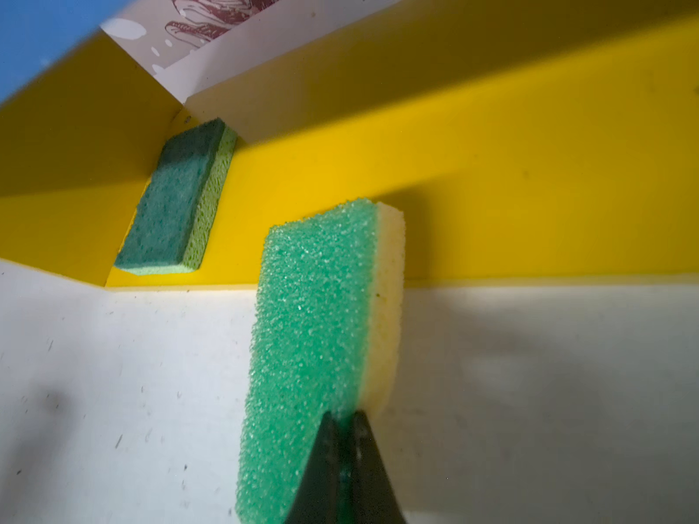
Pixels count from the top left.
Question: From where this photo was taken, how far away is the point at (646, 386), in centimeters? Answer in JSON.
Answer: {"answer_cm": 10.0}

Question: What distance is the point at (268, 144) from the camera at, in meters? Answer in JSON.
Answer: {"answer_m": 0.218}

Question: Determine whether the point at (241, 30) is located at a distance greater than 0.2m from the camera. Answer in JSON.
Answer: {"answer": true}

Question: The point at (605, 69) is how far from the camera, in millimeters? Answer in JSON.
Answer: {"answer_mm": 130}

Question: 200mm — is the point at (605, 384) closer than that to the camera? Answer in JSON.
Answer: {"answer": true}

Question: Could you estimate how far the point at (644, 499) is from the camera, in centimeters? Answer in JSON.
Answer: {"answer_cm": 9.2}

